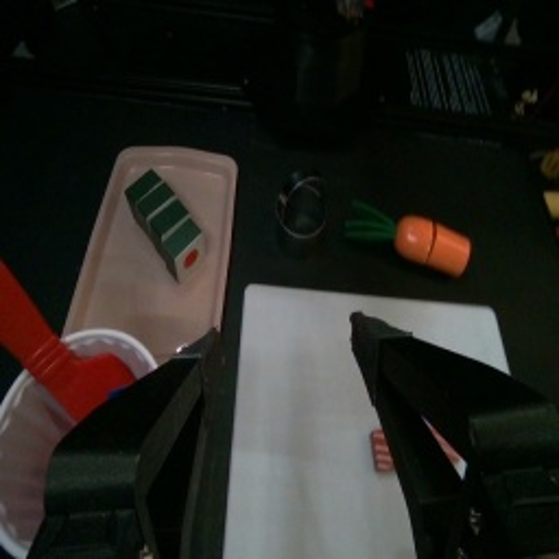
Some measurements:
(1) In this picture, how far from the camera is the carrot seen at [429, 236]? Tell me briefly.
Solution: The carrot seen at [429, 236] is at a depth of 36.2cm.
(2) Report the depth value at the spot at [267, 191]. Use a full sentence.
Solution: From the look of it, the spot at [267, 191] is 41.7cm from the camera.
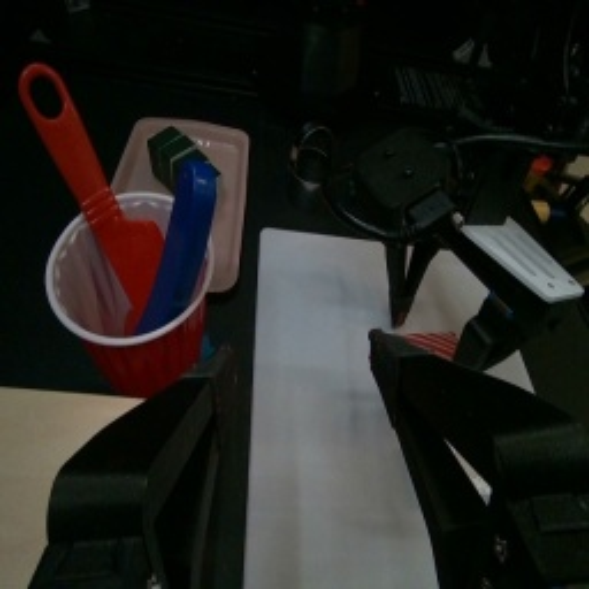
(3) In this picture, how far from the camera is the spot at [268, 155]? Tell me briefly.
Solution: The spot at [268, 155] is at a depth of 47.7cm.
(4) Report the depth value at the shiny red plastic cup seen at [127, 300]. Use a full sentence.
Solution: From the look of it, the shiny red plastic cup seen at [127, 300] is 27.3cm from the camera.
